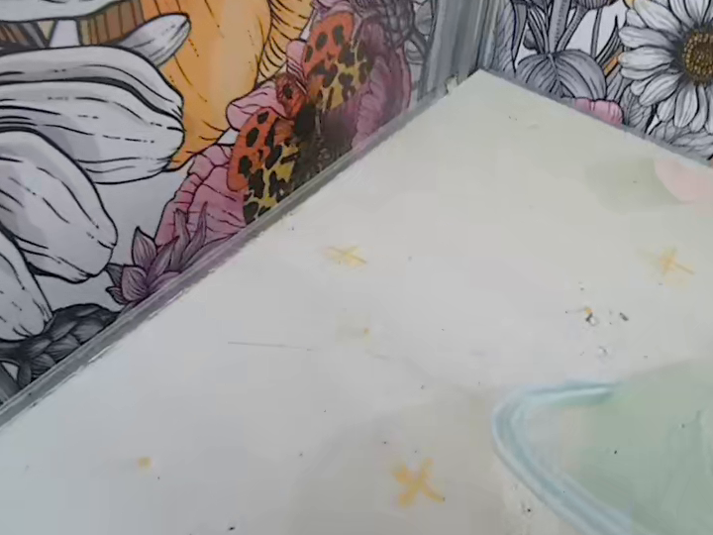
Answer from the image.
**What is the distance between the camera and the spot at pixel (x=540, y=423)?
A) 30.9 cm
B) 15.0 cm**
A

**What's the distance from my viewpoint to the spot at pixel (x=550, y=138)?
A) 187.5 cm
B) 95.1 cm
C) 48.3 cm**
C

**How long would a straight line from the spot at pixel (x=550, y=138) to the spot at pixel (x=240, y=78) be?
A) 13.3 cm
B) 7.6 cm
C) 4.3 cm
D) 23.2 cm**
D

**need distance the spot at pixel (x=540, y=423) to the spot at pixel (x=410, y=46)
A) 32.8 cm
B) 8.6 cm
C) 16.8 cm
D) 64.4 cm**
A

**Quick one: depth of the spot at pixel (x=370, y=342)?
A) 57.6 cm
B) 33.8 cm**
B

